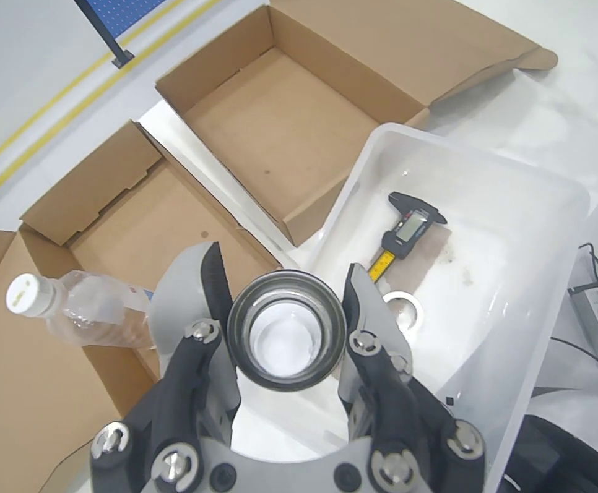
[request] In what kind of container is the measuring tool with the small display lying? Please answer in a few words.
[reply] A translucent plastic bin
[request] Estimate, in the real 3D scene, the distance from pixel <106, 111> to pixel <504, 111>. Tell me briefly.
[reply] Measured in 3D, the distance from pixel <106, 111> to pixel <504, 111> is 214.4 cm.
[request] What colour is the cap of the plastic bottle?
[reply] The cap of the bottle is white.
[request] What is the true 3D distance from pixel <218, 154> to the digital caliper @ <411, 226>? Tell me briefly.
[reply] The estimated distance from the digital caliper @ <411, 226> to pixel <218, 154> is 29.1 cm.
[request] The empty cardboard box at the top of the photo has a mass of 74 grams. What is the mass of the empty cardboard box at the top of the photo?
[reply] The empty cardboard box has a mass of 74 grams.
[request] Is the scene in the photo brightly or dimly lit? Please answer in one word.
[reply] Brightly
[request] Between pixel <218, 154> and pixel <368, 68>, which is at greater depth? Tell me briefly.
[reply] Of pixel <218, 154> and pixel <368, 68>, the one farther from the camera is pixel <218, 154>.
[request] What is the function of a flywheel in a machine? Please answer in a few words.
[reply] Storing rotational energy
